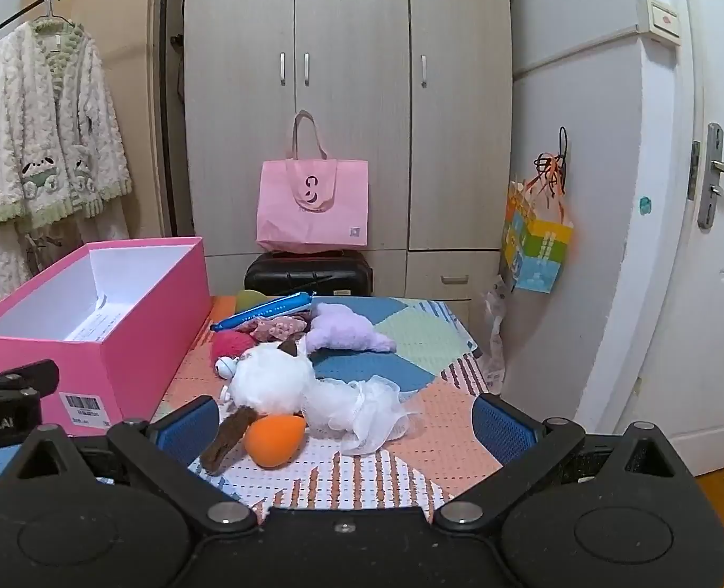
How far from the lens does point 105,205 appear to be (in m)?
1.15

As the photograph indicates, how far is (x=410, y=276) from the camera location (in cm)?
134.8

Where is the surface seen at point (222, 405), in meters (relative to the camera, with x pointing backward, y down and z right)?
(-0.367, 0.111, -0.139)

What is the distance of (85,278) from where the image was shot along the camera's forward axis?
495mm

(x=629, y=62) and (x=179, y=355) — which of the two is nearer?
(x=179, y=355)

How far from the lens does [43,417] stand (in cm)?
28.1

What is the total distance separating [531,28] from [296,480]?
1350 mm

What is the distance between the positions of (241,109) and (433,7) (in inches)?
27.03

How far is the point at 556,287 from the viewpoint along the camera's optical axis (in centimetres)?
95.9

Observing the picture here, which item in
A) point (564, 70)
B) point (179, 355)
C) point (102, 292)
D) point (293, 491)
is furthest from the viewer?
point (564, 70)

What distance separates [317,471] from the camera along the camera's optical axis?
0.30 meters

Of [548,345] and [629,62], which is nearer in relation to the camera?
[629,62]

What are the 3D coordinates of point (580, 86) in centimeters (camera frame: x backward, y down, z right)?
(-76.0, -51.0, 53.7)

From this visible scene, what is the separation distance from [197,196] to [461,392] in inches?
42.25

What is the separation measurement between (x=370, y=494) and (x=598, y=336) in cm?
70.2

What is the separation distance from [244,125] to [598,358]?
3.753ft

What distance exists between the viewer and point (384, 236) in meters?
1.28

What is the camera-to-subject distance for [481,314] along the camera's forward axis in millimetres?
1335

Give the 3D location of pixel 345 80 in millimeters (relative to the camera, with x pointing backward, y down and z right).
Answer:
(-1069, -642, -44)

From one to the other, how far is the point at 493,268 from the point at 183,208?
43.93 inches

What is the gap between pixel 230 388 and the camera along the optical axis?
0.32 meters

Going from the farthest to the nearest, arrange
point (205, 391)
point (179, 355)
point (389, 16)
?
1. point (389, 16)
2. point (179, 355)
3. point (205, 391)

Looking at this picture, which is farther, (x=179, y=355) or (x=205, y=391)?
(x=179, y=355)
